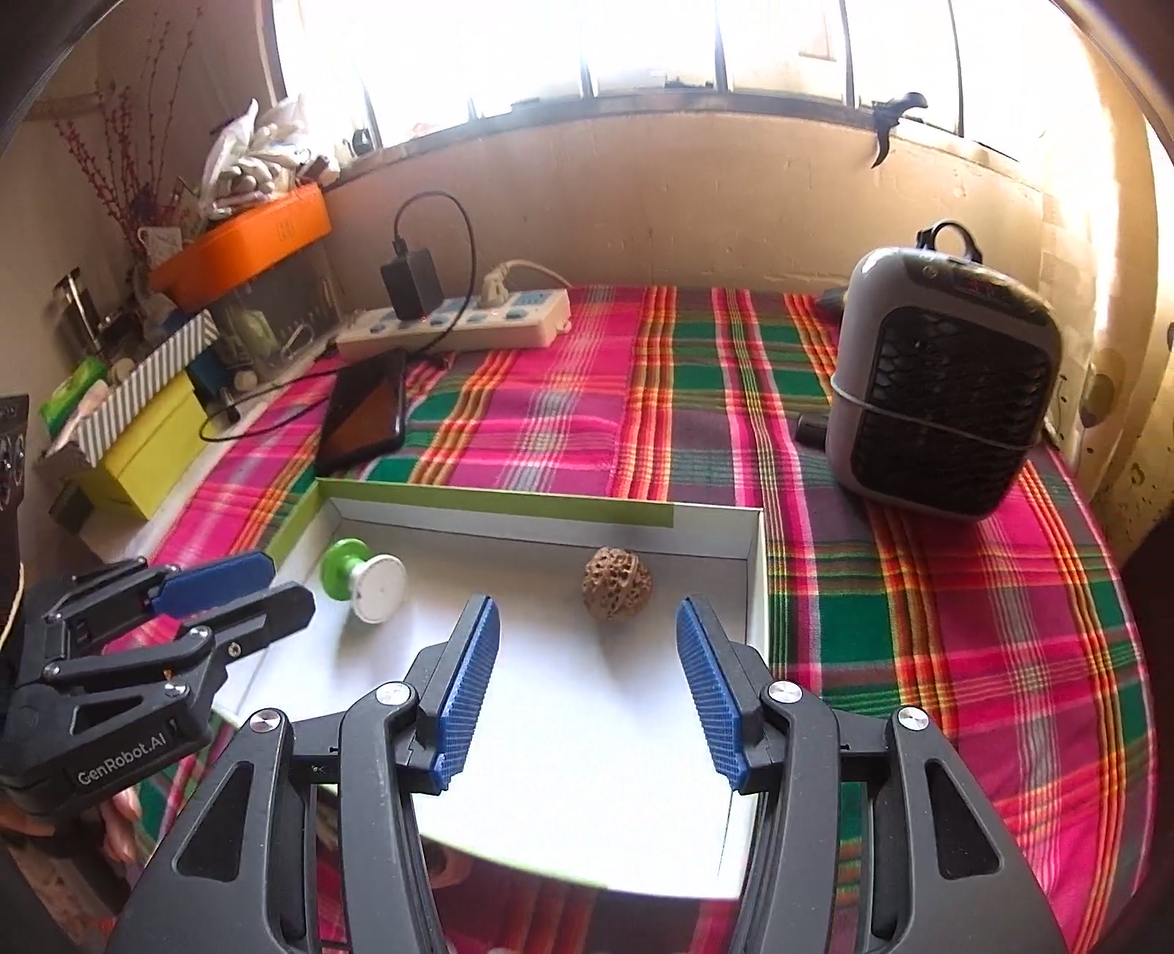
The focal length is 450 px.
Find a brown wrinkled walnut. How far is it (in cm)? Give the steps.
Position in the image: (617, 584)
Opposite edges: (617, 548), (617, 618)
Size in pixels = 618 - 548 = 70 px
True size ≈ 2.9 cm
Distance = focal length · true size / size in pixels = 450 · 2.9 / 70 = 18.6 cm
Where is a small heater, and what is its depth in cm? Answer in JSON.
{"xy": [947, 362], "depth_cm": 14.0}
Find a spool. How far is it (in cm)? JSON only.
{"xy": [356, 574], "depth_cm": 18.6}
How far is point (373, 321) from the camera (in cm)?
44.1
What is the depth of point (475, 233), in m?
0.471
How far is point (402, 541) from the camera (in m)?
0.238
